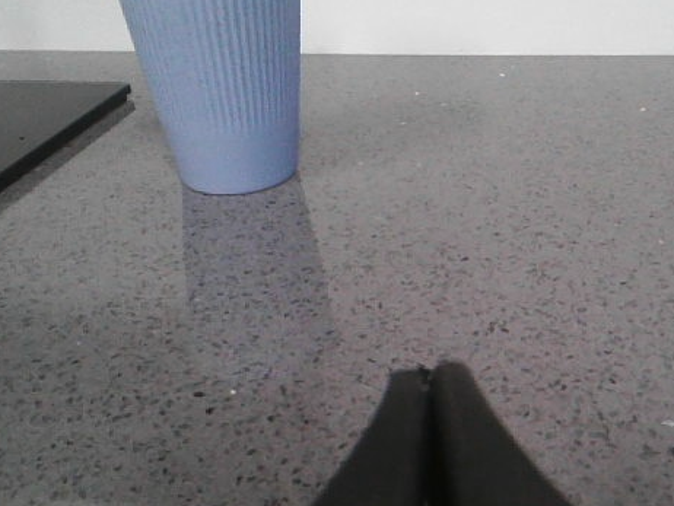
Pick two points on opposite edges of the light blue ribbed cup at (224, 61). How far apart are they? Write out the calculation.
Real span ≈ 6.6 cm
Endpoints: (140, 61), (299, 61)
Apparent span = 299 - 140 = 159 px
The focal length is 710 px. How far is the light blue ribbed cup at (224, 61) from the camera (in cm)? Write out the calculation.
Depth = focal length × real span / apparent span = 710 × 6.6 / 159 = 29.5 cm
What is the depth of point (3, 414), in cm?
20.8
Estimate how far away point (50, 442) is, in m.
0.20
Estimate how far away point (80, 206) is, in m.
0.33
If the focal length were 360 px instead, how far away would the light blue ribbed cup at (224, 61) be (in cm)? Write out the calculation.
Depth = focal length × real span / apparent span = 360 × 6.6 / 159 = 14.9 cm
